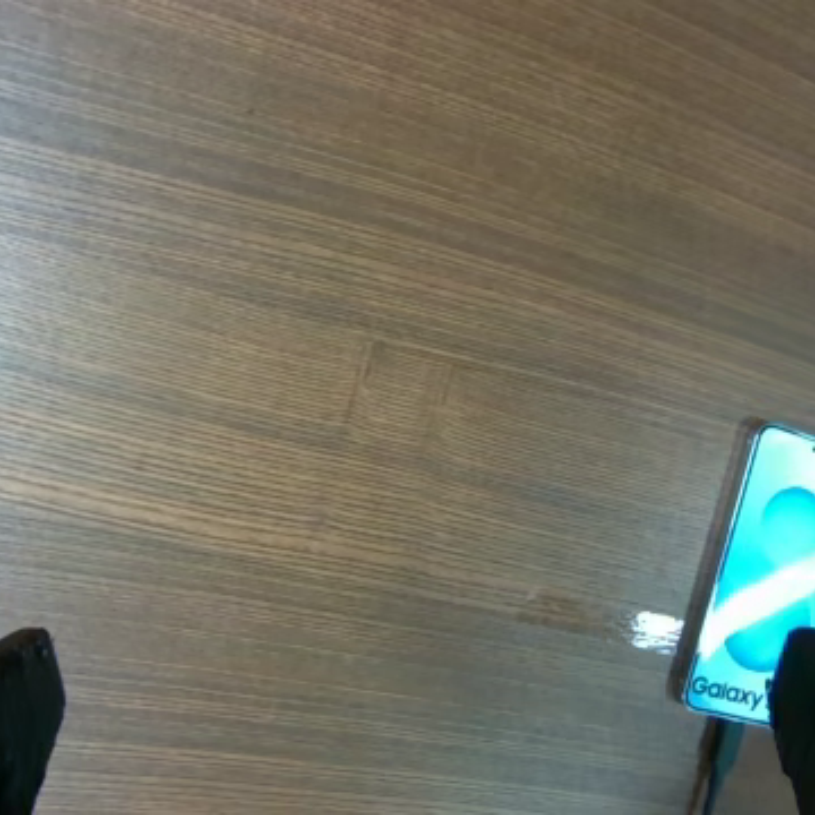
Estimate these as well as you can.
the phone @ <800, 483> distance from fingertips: 33 cm.
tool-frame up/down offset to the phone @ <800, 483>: 12 cm down.
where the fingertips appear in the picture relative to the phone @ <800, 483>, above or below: Below.
